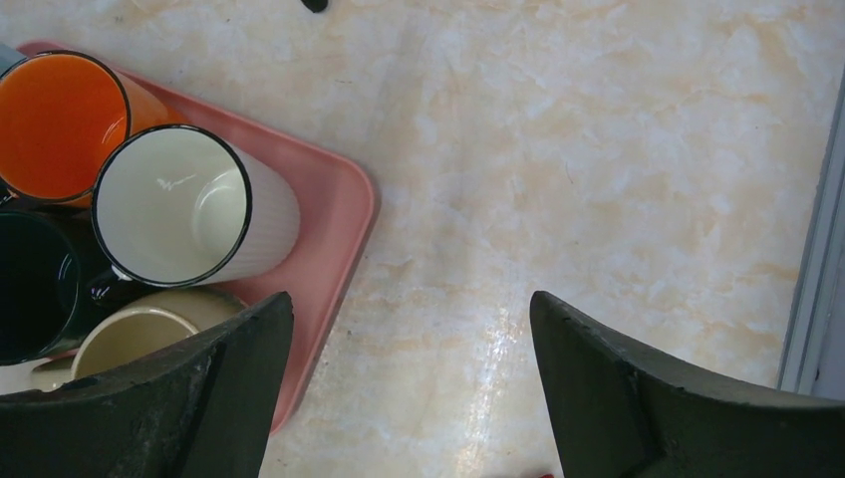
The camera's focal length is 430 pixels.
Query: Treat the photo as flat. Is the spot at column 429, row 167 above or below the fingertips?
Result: above
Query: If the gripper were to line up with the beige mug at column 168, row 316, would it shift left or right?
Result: left
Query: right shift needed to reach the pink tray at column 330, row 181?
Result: no
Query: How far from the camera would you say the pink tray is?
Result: 0.326 m
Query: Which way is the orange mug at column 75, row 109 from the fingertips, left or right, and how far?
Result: 0.226 m left
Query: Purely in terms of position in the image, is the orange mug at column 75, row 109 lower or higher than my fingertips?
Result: higher
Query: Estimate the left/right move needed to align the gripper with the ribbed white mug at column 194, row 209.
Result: 0.167 m left
